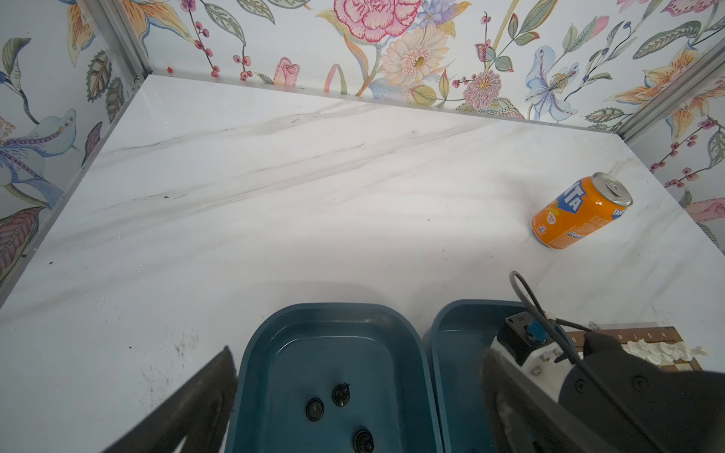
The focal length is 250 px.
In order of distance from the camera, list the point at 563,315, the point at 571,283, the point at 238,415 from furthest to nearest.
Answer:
the point at 571,283, the point at 563,315, the point at 238,415

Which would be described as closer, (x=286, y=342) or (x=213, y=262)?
(x=286, y=342)

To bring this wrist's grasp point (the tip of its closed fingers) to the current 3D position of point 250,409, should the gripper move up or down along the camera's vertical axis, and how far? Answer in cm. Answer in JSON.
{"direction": "down", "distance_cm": 10.4}

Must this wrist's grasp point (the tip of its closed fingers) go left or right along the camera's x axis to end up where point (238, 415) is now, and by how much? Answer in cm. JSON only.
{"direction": "left", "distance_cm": 9.0}

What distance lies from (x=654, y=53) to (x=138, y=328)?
3.442ft

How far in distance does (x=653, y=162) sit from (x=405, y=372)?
0.883m

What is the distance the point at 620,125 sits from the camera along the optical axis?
2.346ft

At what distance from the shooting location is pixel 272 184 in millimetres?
391

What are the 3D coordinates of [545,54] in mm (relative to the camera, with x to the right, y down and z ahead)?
(414, -343, 562)

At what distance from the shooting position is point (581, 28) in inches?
20.77

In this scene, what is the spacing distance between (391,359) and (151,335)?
25.5cm

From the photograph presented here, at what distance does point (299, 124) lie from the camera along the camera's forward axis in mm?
474

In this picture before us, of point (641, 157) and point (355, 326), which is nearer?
point (355, 326)

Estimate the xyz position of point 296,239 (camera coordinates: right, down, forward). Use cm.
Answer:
(-8.6, 2.4, 35.1)

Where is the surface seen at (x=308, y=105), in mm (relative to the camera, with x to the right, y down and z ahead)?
(-101, -214, 508)

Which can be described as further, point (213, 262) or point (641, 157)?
point (641, 157)

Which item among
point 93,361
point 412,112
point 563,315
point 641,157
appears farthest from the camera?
point 641,157

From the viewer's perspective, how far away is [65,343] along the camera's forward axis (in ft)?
0.814

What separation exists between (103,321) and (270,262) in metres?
0.171

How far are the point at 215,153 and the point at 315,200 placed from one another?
6.88 inches

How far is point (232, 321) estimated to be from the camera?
28.4 centimetres

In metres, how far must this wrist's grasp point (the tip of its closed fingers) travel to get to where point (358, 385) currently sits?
0.212

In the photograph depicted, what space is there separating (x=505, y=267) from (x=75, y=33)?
732mm

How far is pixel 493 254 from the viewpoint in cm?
39.8

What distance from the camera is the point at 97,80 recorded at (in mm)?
426

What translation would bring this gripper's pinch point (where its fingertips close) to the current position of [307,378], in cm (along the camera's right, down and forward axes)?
(-5.3, 10.4, 17.3)

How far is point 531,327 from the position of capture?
22.9 cm
